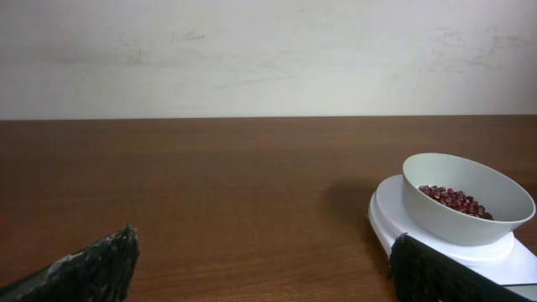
Question: How far must the end effector move forward until its tips are level with the white bowl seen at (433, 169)? Give it in cm. Tell me briefly.
Answer: It's 23.0 centimeters.

Question: How far ahead of the fingertips, along the approach axis, is the scale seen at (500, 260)? Give it in cm. Tell me briefly.
Answer: Looks like 13.1 centimeters.

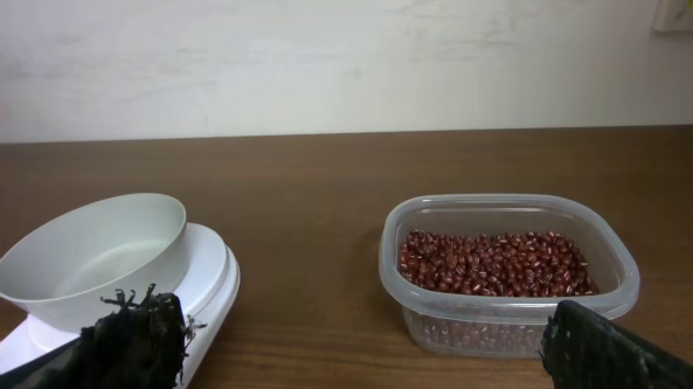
Question: How far must the end effector move forward until its tips are level with the white bowl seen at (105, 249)? Give it in cm. Tell me briefly.
Answer: It's 19.5 centimeters.

Question: How far ahead of the fingertips, along the approach axis, is the scale seen at (206, 290)? Give it in cm. Tell me briefly.
Answer: Looks like 15.6 centimeters.

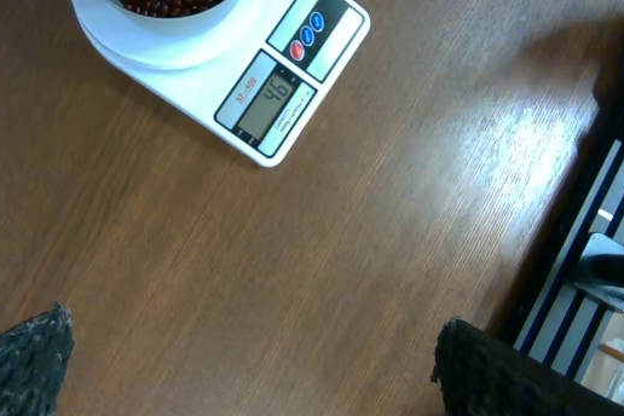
Question: How far must the end effector move forward until its tips are level with the scale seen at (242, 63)? Give it in cm. Tell me briefly.
Answer: It's 24.8 centimeters.

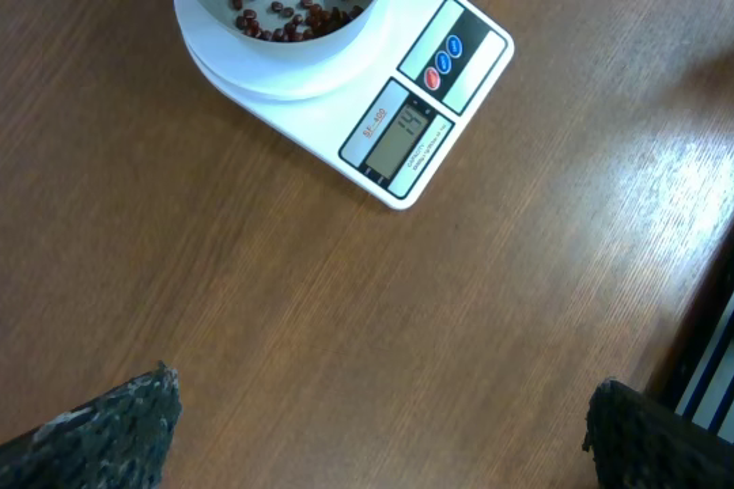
Question: How far must the end effector move forward until its tips are level with the scale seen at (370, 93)? Give it in cm. Tell me briefly.
Answer: It's 24.8 centimeters.

